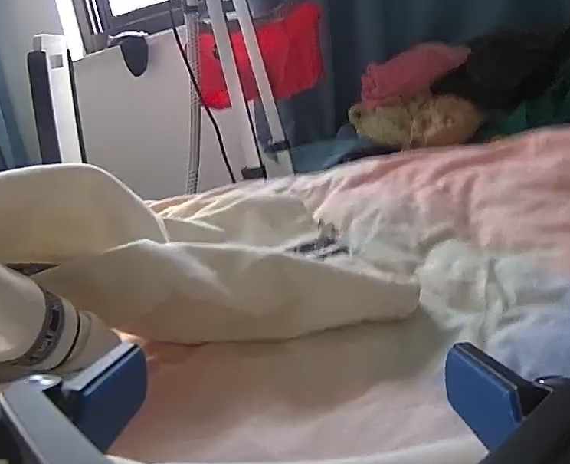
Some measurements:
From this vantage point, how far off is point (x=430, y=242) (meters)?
0.462
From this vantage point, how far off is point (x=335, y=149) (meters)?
1.380
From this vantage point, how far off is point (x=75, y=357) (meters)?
0.339
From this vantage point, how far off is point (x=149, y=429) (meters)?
0.328
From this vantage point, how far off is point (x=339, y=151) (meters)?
1.369
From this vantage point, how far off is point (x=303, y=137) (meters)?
1.507
